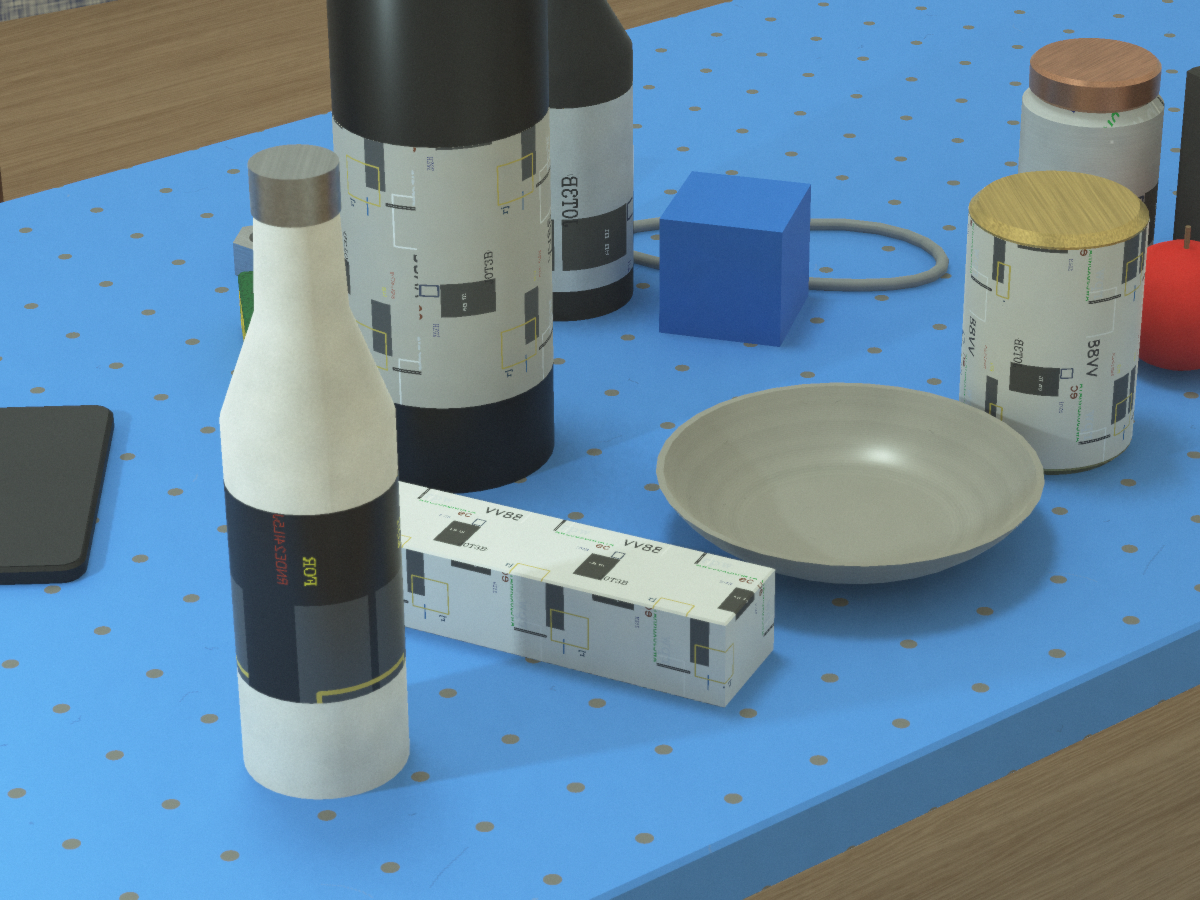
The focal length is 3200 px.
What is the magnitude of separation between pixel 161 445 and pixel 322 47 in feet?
7.951

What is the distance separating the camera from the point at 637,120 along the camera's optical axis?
169.3 cm

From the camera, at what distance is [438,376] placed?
130.6 cm

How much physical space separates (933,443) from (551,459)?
161mm

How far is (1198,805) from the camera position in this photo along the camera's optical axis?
235.2cm

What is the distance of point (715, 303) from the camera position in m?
1.451

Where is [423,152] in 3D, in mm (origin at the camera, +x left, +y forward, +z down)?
(69, 1260, -117)

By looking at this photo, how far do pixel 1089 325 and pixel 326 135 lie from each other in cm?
51.8

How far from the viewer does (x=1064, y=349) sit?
4.298 ft

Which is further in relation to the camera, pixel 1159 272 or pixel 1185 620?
pixel 1159 272

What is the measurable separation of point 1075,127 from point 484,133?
0.307 m

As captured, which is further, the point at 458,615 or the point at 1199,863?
the point at 1199,863

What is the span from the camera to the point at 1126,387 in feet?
4.380

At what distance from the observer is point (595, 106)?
1.432 m

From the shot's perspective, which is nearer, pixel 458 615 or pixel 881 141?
pixel 458 615

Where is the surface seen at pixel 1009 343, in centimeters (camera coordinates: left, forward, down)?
(-16.8, 131.6, -4.4)

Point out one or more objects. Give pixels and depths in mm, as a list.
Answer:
- bottle (312,505): 1078 mm
- can (1055,313): 1303 mm

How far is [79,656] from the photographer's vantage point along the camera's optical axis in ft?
4.002
